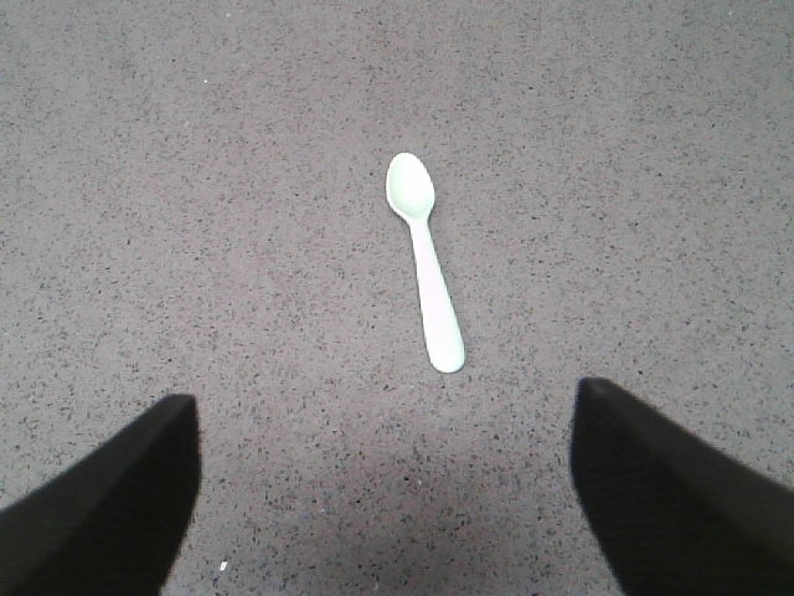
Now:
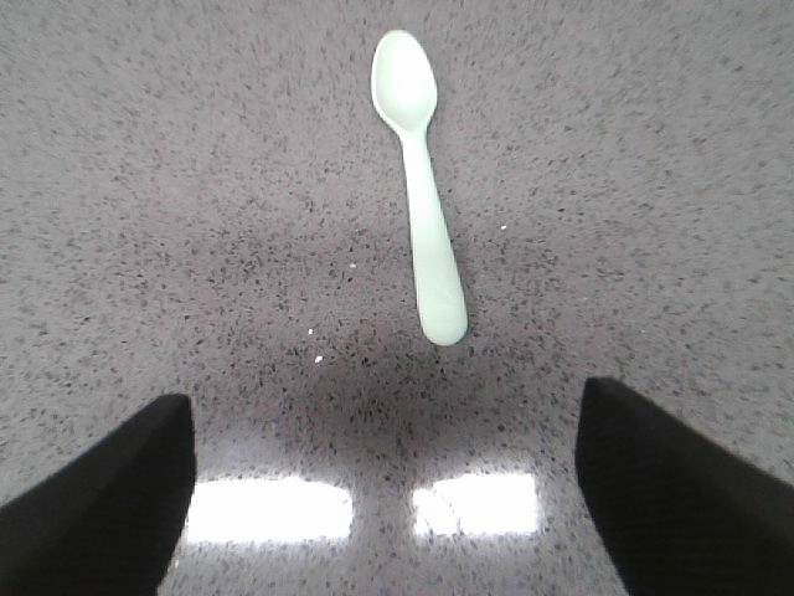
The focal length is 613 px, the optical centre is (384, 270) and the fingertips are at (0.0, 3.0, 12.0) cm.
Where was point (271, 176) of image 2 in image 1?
[312, 254]
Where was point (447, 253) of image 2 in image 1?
[447, 304]
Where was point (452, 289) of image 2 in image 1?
[452, 329]
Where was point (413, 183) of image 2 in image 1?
[419, 254]
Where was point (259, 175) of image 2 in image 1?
[304, 254]
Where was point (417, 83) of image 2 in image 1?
[420, 187]
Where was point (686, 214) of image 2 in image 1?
[628, 275]
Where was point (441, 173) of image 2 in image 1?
[441, 249]
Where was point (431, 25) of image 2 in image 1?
[428, 151]
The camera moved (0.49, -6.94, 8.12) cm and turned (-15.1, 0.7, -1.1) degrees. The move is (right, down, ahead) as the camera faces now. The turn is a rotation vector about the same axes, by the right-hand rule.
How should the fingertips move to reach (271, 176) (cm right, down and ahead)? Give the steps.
Match in image 1: (312, 254)
Lens distortion: small
With the camera's turn undone = (312, 254) rotated by (15.1, -0.7, 1.1) degrees = (303, 86)
Parallax in y = 86 - 176 = -90 px
Pixels from centre = 86 - 270 = -184 px
Depth = (focal length * move down - pixels from centre * move ahead) / parallax = (613 * (-6.94) - (-184) * 8.12) / (-90) = (-4254.22 - (-1494.08)) / (-90) = -2760.14 / (-90) = 30.7 cm
Right of the camera = (x - centre x) * depth / focal length = (271 - 384) * 30.7 / 613 = -5.7 cm
Down from the camera = (y - centre y) * depth / focal length = (176 - 270) * 30.7 / 613 = -4.7 cm
Offset = (right, down, depth) - fingertips = (-5.7, -4.7, 30.7) - (0.0, 3.0, 12.0) = (-5.7, -7.7, 18.7) cm
Between the fingers? no
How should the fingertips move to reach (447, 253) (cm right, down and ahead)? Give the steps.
Match in image 1: (447, 304)
Lens distortion: small
With the camera's turn undone = (447, 304) rotated by (15.1, -0.7, 1.1) degrees = (441, 142)
Parallax in y = 142 - 253 = -111 px
Pixels from centre = 142 - 270 = -128 px
Depth = (focal length * move down - pixels from centre * move ahead) / parallax = (613 * (-6.94) - (-128) * 8.12) / (-111) = (-4254.22 - (-1039.36)) / (-111) = -3214.86 / (-111) = 29.0 cm
Right of the camera = (x - centre x) * depth / focal length = (447 - 384) * 29.0 / 613 = 3.0 cm
Down from the camera = (y - centre y) * depth / focal length = (253 - 270) * 29.0 / 613 = -0.8 cm
Offset = (right, down, depth) - fingertips = (3.0, -0.8, 29.0) - (0.0, 3.0, 12.0) = (3.0, -3.8, 17.0) cm
Between the fingers? no
